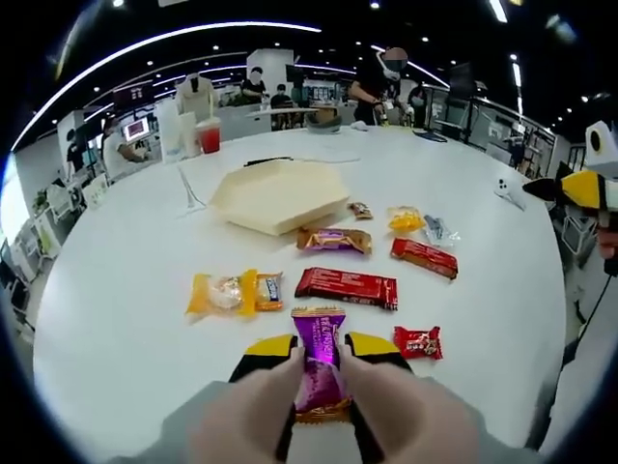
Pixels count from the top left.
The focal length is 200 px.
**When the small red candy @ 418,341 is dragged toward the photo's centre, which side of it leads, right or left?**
Left

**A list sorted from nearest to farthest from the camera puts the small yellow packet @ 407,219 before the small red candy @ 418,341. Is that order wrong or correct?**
Wrong

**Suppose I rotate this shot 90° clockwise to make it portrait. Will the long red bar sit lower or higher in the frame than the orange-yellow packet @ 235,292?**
Lower

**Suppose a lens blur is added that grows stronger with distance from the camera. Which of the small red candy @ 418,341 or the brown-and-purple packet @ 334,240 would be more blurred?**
The brown-and-purple packet

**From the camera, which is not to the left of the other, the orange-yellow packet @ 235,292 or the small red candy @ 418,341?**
The small red candy

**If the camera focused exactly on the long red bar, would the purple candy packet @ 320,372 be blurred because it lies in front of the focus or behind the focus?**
In front of the focus

